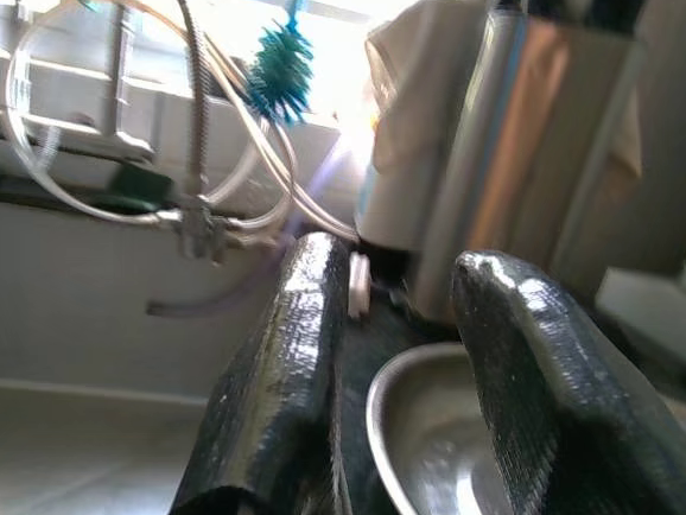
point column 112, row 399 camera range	0.564 metres.
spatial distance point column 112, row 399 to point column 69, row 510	0.148 metres.
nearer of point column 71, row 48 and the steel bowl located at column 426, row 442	The steel bowl located at column 426, row 442.
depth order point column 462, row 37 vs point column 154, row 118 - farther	Point column 154, row 118.
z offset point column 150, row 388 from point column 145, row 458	0.078 metres.
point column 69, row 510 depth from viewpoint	0.431 metres.
